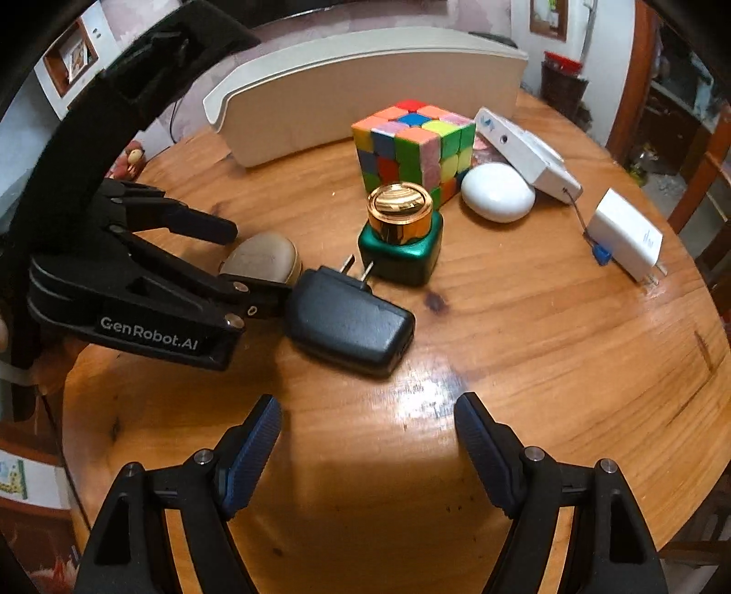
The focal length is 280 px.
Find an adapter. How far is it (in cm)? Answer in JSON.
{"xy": [336, 318], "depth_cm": 11.4}
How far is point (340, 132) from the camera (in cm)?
20.7
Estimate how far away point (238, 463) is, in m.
0.066
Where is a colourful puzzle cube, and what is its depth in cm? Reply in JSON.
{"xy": [420, 143], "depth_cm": 11.6}
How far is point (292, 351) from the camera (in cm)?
12.9
